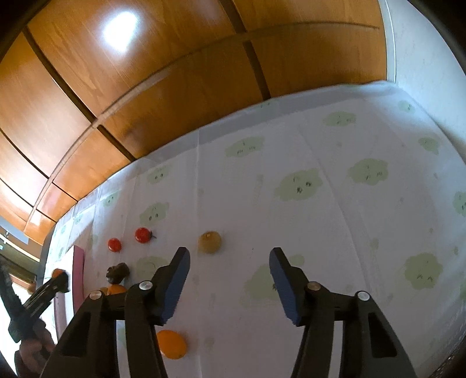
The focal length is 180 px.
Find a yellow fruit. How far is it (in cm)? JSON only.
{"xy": [209, 243], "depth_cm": 19.9}
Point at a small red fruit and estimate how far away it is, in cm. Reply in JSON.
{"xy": [114, 244], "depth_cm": 26.3}
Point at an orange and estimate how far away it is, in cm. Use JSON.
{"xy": [114, 289], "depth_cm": 19.7}
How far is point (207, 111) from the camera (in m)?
0.35
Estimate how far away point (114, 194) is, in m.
0.38
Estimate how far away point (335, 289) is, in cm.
13.9
